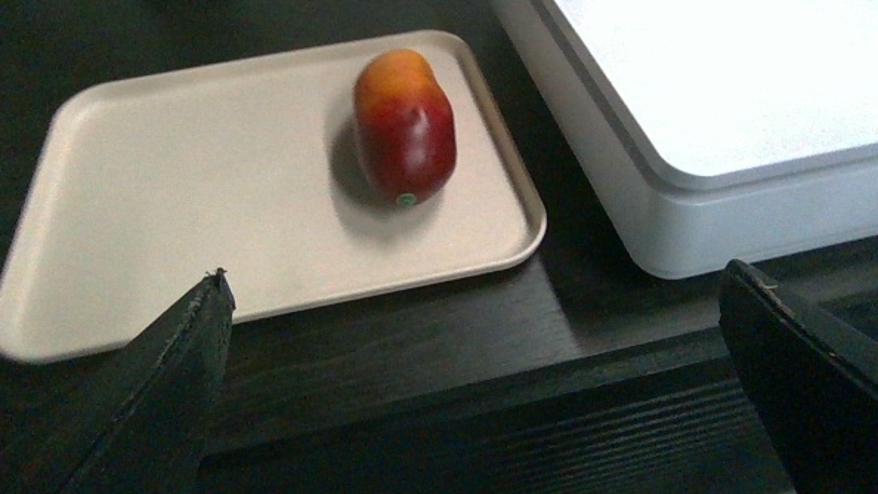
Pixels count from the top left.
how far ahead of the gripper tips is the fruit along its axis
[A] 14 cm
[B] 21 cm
B
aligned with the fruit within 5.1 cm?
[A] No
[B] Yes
A
